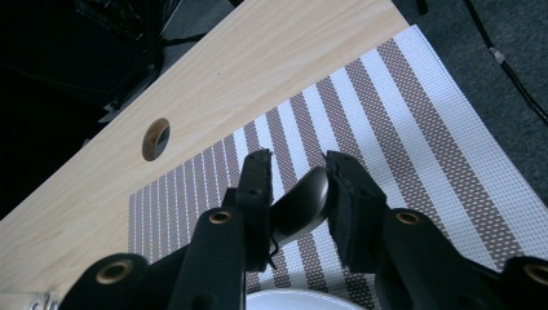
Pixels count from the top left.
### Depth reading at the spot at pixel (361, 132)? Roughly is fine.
17cm.

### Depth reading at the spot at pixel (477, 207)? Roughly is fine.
13cm.

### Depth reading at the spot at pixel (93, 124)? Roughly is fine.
155cm.

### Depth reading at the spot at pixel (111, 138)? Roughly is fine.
37cm.

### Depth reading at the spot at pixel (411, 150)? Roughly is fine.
15cm.

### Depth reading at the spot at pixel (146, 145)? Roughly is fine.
32cm.

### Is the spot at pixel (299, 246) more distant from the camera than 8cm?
Yep.

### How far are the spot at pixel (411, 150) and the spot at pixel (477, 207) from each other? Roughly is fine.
4cm.

